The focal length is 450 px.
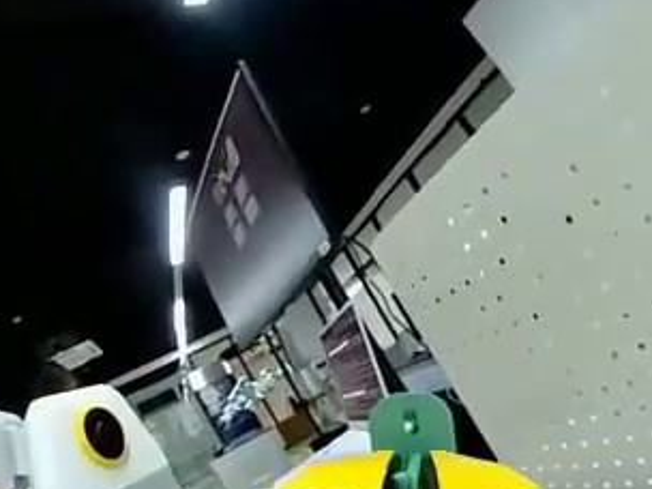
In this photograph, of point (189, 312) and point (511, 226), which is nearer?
point (511, 226)

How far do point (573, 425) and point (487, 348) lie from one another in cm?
10.8

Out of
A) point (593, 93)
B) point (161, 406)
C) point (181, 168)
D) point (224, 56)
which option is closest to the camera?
point (593, 93)

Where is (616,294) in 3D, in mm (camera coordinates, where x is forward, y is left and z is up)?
(255, -191, -35)

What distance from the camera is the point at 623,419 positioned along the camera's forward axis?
0.908 ft

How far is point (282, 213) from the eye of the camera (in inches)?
28.57

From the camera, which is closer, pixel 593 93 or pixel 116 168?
pixel 593 93

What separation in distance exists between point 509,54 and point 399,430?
308.9cm

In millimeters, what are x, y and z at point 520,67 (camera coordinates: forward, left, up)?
(2614, -1236, 1173)

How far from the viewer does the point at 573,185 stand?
259 millimetres

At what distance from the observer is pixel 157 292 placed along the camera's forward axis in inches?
184.25

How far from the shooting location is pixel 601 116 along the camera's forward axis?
8.82 inches

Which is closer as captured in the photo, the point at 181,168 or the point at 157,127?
the point at 157,127

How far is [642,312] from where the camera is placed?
0.789ft

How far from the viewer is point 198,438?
16.458 ft

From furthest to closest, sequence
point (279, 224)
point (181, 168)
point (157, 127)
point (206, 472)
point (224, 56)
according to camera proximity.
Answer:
point (206, 472)
point (181, 168)
point (157, 127)
point (224, 56)
point (279, 224)

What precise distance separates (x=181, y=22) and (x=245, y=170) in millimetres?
1787

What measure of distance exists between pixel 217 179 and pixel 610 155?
2.597 feet

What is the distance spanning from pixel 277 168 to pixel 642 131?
56.0 centimetres

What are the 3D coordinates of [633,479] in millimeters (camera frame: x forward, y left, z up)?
(281, -251, -205)

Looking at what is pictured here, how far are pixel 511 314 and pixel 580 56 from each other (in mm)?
215

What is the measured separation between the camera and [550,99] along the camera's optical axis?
0.824 ft

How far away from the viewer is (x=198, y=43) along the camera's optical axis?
2294 millimetres
